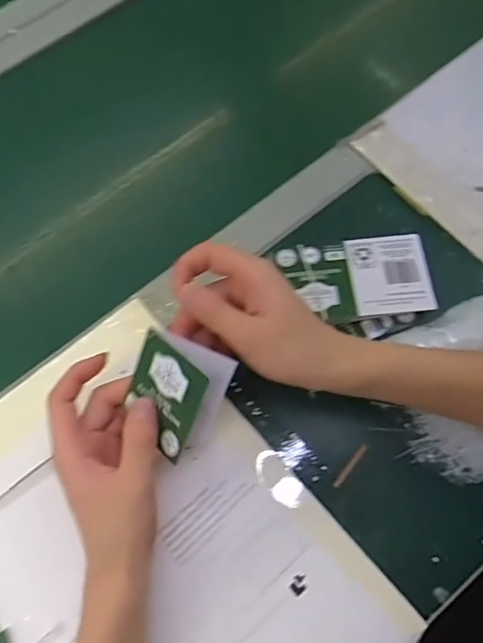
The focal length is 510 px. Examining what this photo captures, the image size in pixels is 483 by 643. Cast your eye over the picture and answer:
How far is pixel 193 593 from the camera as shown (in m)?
0.364

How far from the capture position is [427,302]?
417 millimetres

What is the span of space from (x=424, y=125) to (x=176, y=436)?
0.416 m

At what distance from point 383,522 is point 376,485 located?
0.027 meters

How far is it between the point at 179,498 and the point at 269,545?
0.075m

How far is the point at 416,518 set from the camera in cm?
38.4

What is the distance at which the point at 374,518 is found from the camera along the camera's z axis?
38.5cm

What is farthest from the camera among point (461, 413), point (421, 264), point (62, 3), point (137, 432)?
point (62, 3)

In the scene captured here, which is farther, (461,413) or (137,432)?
(461,413)

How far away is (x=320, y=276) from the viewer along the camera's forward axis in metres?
0.429

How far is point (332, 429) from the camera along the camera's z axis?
40.6cm

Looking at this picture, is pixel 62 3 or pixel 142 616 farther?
pixel 62 3

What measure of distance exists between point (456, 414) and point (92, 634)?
0.280m

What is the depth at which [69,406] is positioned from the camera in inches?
13.74

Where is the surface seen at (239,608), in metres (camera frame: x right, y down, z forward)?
(-0.001, 0.203, 0.362)

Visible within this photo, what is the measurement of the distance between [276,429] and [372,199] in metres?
0.231

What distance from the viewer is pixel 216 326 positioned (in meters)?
0.344

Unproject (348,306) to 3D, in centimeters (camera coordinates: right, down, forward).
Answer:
(8.7, -1.3, 41.8)

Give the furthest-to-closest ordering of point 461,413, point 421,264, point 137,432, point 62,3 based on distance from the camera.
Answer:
point 62,3, point 421,264, point 461,413, point 137,432

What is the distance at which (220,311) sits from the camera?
0.342 meters

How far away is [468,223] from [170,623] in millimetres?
407

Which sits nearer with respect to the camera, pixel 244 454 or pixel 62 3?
pixel 244 454

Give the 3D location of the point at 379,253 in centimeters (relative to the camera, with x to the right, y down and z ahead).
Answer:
(11.8, -5.8, 43.6)
